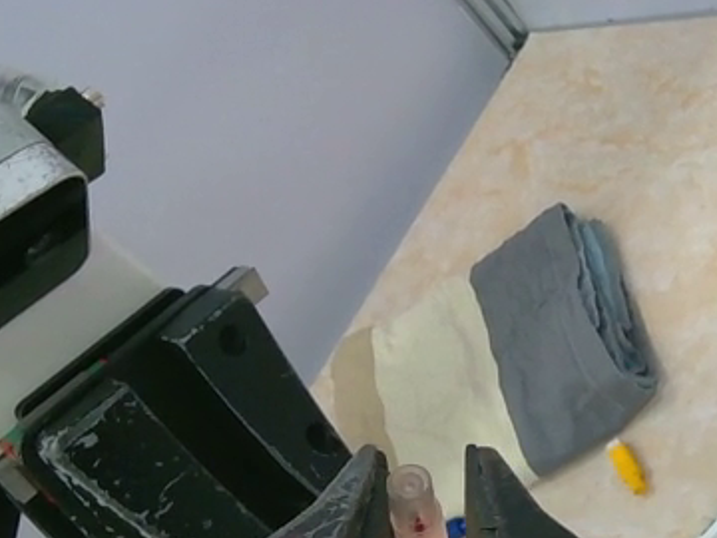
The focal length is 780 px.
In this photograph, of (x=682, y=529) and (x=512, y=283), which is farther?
(x=512, y=283)

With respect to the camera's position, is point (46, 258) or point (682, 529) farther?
point (682, 529)

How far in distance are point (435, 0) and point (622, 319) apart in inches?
19.15

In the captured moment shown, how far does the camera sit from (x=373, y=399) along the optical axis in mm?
654

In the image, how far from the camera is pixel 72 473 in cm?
16.6

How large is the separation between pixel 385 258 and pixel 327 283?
0.078m

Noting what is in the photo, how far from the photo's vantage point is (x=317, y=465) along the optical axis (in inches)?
7.46

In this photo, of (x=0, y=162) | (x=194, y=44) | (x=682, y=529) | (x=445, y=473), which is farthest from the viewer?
(x=194, y=44)

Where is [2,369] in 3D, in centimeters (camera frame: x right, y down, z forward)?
(-7.9, 2.3, 18.3)

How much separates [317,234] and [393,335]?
0.721ft

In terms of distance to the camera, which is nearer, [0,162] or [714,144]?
[0,162]

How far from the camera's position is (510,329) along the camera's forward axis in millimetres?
586

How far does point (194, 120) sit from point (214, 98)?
1.14 inches

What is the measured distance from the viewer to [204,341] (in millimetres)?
185

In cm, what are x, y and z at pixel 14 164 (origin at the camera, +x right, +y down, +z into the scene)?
(-6.4, -1.9, 15.7)

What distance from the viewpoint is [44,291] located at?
0.614 ft

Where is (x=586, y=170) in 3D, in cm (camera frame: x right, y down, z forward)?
(20.0, -8.6, 67.7)

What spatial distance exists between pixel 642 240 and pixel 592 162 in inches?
4.54

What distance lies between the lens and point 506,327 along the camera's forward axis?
0.590m

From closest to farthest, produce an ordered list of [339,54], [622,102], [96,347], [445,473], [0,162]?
[0,162] < [96,347] < [445,473] < [622,102] < [339,54]

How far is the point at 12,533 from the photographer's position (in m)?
0.278

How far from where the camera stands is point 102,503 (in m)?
0.168
